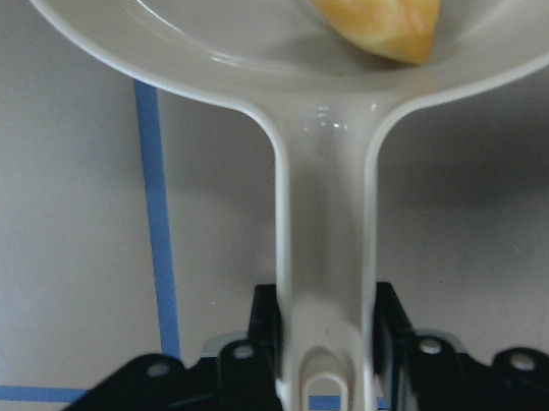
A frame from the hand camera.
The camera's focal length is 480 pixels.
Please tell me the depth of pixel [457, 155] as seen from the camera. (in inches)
8.0 inches.
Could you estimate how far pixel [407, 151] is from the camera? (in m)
0.204 meters.
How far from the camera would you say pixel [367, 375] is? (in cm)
14.8 centimeters.
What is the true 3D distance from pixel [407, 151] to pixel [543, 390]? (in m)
0.126 meters.
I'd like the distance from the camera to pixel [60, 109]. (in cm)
21.0 centimeters.
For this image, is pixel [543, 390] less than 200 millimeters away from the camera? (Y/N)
Y.
